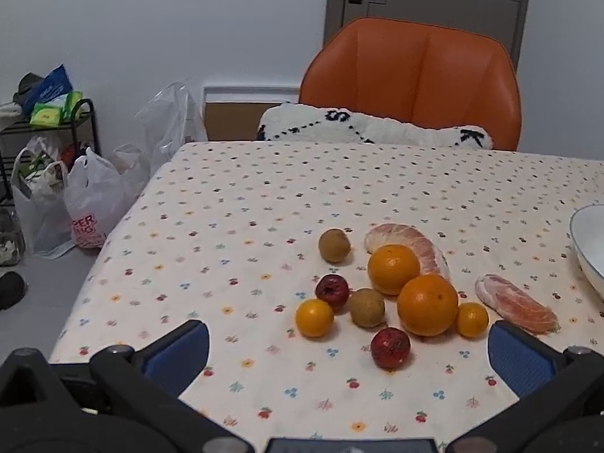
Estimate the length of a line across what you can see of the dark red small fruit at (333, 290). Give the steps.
Real size ≈ 2.4 cm
Opposite edges: (320, 280), (347, 301)
Size in the image = sqrt((347 - 320)^2 + (301 - 280)^2) = 34 px
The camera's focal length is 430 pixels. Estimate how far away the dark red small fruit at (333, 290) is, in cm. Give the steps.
Depth = focal length * real size / size in the image = 430 * 2.4 / 34 = 30.4 cm
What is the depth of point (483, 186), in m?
0.511
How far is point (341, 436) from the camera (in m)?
0.212
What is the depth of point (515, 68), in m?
1.776
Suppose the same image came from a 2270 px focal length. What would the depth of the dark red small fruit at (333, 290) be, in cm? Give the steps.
Depth = focal length * real size / size in the image = 2270 * 2.4 / 34 = 160.2 cm
